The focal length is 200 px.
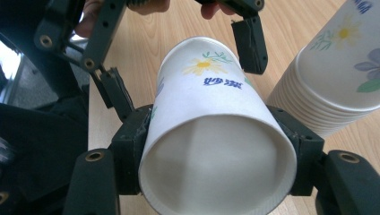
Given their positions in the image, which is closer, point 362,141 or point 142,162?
point 142,162

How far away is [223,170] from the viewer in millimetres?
79

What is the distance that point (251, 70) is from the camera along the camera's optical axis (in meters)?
0.151

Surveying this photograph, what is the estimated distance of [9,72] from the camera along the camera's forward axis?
1.065m

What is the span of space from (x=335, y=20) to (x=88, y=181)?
0.529 ft

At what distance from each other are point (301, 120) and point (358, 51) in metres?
0.073

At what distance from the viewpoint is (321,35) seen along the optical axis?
0.137 meters

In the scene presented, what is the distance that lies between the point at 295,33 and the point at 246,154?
32.0 cm

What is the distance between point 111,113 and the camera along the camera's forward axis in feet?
0.831

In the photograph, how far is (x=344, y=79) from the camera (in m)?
0.126

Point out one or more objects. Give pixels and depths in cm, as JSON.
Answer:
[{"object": "cup", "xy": [215, 134], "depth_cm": 7.4}]

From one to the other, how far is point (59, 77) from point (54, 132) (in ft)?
0.620

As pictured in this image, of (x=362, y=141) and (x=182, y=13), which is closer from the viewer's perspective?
(x=362, y=141)

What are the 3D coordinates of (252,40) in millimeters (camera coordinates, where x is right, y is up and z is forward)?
(44, 47, 137)

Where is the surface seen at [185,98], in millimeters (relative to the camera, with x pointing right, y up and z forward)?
(-1, 3, 71)

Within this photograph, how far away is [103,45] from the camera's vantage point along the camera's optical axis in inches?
4.37

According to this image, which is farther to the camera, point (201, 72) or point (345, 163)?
point (201, 72)

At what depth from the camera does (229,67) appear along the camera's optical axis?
88 mm
